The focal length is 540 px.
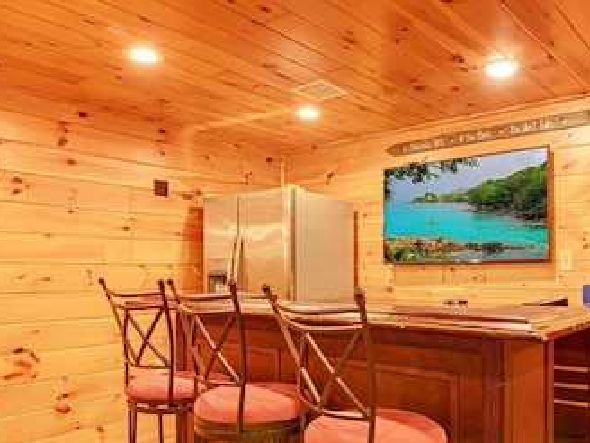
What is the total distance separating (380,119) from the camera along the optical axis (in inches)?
157

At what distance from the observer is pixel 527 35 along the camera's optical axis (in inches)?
98.2

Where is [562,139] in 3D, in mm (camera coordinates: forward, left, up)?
(3311, -1720, 525)

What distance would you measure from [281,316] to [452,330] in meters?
0.52

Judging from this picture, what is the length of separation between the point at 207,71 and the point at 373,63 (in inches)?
36.4

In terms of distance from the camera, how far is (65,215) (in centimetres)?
378

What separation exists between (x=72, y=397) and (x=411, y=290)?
245cm

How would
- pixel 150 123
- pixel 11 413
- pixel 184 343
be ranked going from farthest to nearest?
1. pixel 150 123
2. pixel 11 413
3. pixel 184 343

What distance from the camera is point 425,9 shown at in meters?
2.31

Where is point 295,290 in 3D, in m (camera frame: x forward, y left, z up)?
(3.82, -0.02, -0.50)

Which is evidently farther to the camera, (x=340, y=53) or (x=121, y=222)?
(x=121, y=222)

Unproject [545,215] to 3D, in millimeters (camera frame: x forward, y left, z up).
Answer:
(3314, -1630, 42)

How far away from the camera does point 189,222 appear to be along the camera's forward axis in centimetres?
441

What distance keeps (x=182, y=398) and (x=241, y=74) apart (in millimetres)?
1866

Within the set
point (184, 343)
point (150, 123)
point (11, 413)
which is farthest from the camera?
point (150, 123)

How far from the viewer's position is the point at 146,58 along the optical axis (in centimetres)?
302

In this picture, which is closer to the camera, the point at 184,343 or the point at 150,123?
the point at 184,343

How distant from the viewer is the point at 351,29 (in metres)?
2.54

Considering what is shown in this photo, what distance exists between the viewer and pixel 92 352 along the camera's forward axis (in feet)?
12.5

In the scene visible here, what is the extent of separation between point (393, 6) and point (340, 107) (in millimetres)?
1433

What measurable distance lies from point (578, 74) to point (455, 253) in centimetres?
142

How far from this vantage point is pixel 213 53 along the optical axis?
2.91 m
